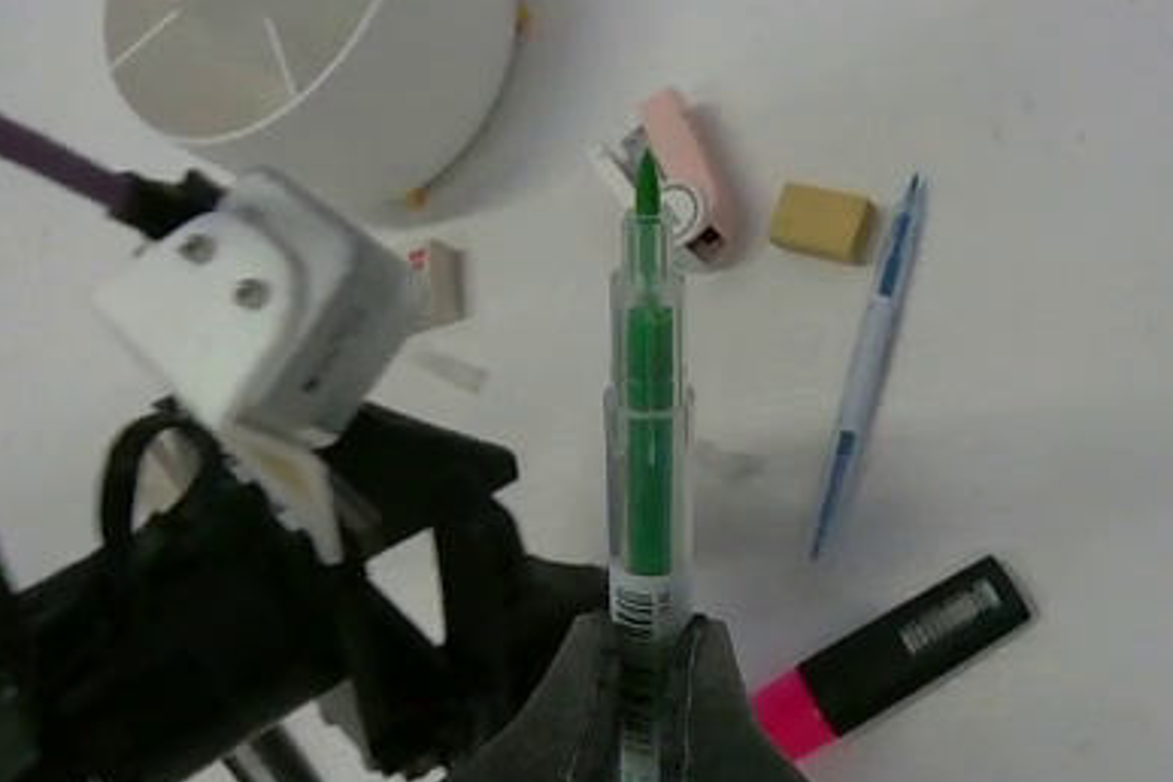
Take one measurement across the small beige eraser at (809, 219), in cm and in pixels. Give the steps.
Actual span ≈ 3.5 cm
Opposite edges: (772, 212), (867, 232)
Apparent span = √((867 - 772)² + (232 - 212)²) = 97 px
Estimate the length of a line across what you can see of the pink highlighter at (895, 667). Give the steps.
Actual span ≈ 2.6 cm
Opposite edges: (870, 625), (912, 695)
Apparent span = √((912 - 870)² + (695 - 625)²) = 82 px
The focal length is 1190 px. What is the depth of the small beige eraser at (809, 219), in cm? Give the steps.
Distance from the camera = focal length × actual span / apparent span = 1190 × 3.5 / 97 = 42.9 cm
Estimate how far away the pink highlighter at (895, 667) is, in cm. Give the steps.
Distance from the camera = focal length × actual span / apparent span = 1190 × 2.6 / 82 = 37.7 cm
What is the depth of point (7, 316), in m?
0.599
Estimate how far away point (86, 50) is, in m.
0.610
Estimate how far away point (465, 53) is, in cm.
44.7
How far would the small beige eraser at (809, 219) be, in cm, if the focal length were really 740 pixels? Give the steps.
Distance from the camera = focal length × actual span / apparent span = 740 × 3.5 / 97 = 26.7 cm
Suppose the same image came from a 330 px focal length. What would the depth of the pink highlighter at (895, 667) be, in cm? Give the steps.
Distance from the camera = focal length × actual span / apparent span = 330 × 2.6 / 82 = 10.5 cm
